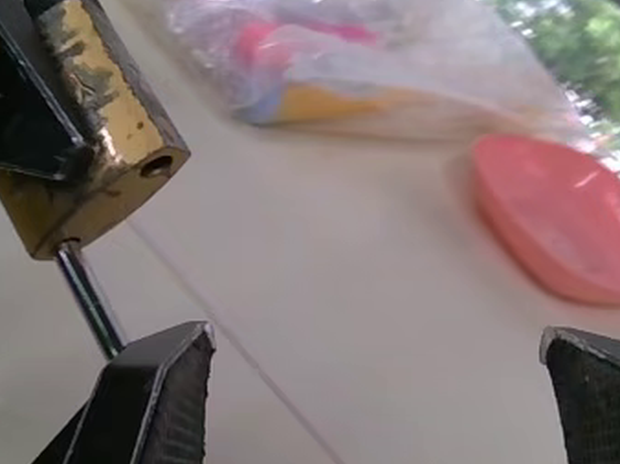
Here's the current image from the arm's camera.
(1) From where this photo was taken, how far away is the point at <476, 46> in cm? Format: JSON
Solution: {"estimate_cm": 55.3}
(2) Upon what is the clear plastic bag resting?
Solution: The clear plastic bag is resting on a pale, flat surface.
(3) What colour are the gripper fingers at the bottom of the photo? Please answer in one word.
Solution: Black
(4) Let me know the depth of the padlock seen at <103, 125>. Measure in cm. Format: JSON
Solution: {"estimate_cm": 8.6}
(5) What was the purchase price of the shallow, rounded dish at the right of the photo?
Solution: The purchase price of the dish cannot be determined from the photo.
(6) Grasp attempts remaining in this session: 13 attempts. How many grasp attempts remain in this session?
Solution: There are 13 grasp attempts remaining in this session.
